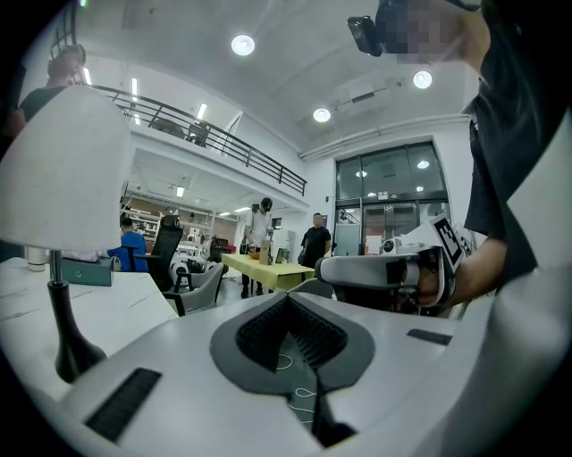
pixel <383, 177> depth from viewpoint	4.01 meters
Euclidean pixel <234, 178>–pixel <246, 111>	2.64 meters
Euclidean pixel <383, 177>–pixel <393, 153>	1.05 meters
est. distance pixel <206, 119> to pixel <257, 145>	2.06 meters
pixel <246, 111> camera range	3.60 meters
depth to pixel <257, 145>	4.16 meters
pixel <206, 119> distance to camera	3.43 meters
